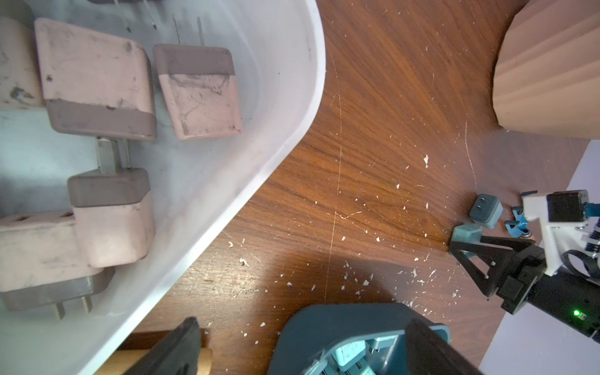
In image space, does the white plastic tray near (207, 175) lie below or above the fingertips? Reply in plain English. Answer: In the photo, the white plastic tray near (207, 175) is above the fingertips.
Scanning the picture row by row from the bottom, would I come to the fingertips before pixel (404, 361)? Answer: No.
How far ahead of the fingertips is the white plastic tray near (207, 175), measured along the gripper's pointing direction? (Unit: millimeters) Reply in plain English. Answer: Only counting the approach direction, the white plastic tray near (207, 175) is forward of the fingertip plane by 81 millimeters.
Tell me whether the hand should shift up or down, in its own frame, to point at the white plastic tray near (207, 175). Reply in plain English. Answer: To aim directly at the white plastic tray near (207, 175), the end effector must shift, in its own frame, up.
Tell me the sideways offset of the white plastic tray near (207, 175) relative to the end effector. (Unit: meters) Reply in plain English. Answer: The horizontal offset in the image from the tool tip to the white plastic tray near (207, 175) is 0.068 meters to the left.
